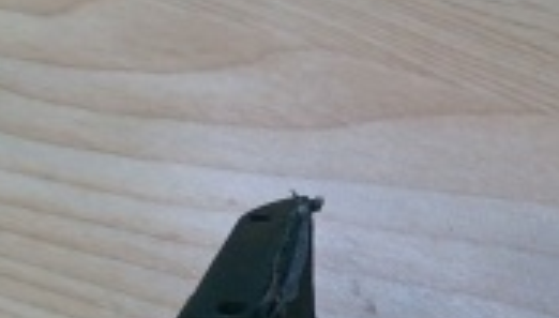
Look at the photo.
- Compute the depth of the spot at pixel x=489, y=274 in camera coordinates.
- Somewhere near 4.7 in.
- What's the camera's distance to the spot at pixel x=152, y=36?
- That's 6.9 in.
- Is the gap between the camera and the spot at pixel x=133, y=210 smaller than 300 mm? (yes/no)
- yes
